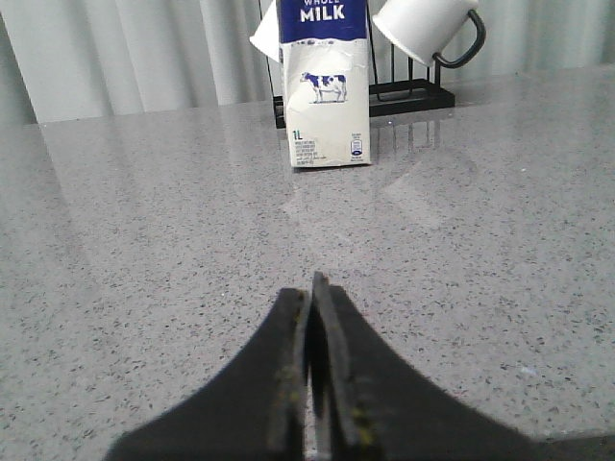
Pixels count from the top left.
Q: Along the viewing direction, how far away is point column 27, row 239, in millimeters?
A: 359 mm.
Q: the depth at point column 324, row 192, in millimeters?
A: 386 mm.
Q: Work out how far point column 585, row 191 is from point column 258, row 310. I need it in millimeters.
A: 252 mm.
Q: the depth at point column 161, row 278, in millimeters?
A: 289 mm.
Q: Tell me the distance from the viewpoint to point column 430, row 297. I need it in millimeters.
A: 246 mm.
Q: Find the depth of point column 287, row 397. I need it in millimeters.
A: 66 mm.
Q: What is the Euclidean distance between point column 430, row 297 and point column 324, row 192, in millimeters?
A: 160 mm.
Q: need distance point column 287, row 397 to point column 161, row 278
I need it in millimeters.
A: 240 mm.
